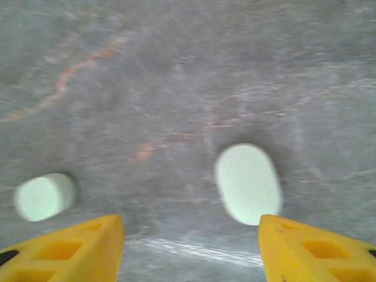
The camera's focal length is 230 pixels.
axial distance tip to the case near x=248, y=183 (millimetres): 63
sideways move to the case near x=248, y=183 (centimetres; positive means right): 4.0
